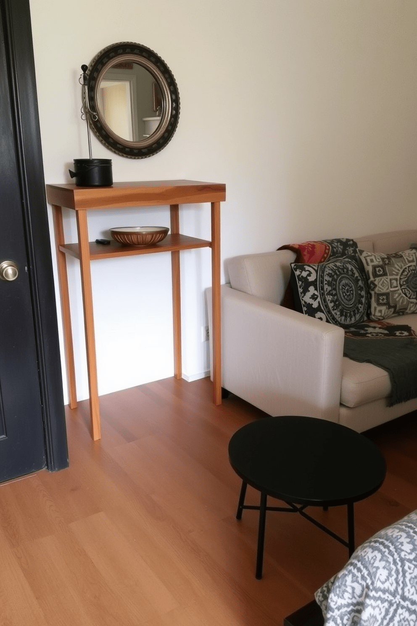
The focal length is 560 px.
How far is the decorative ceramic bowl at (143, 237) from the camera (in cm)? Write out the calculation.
Opposite edges: (110, 231), (168, 231)
Real size ≈ 25.8 cm
Apparent size = 168 − 110 = 58 px
Distance from the camera = focal length × real size / apparent size = 560 × 25.8 / 58 = 249.1 cm
